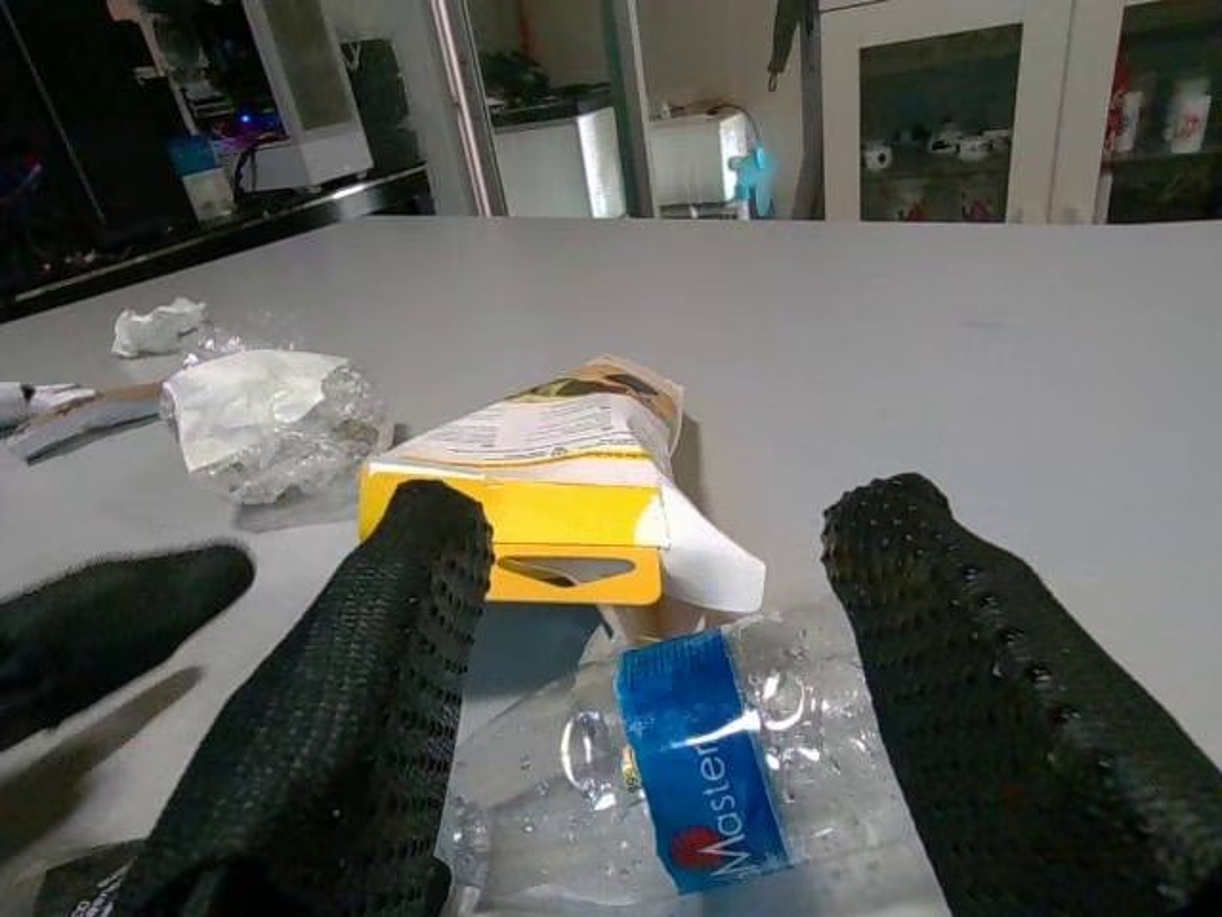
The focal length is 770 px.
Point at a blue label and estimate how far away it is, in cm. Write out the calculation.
Pixel: (707, 763)
Endpoints: (640, 777), (756, 746)
Size in pixels = sqrt((756 - 640)^2 + (777 - 746)^2) = 120 px
True size ≈ 2.3 cm
Distance = focal length * true size / size in pixels = 770 * 2.3 / 120 = 14.8 cm
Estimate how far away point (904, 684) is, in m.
0.084
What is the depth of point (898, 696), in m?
0.086
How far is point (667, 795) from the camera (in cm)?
14.5
